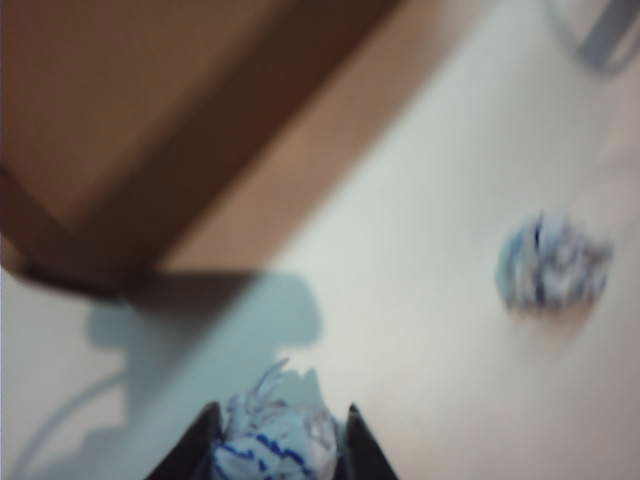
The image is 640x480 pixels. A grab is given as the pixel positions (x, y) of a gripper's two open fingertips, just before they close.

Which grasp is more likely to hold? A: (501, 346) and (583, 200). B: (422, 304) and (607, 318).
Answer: A

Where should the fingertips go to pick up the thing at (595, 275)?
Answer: [[521, 197], [573, 334]]

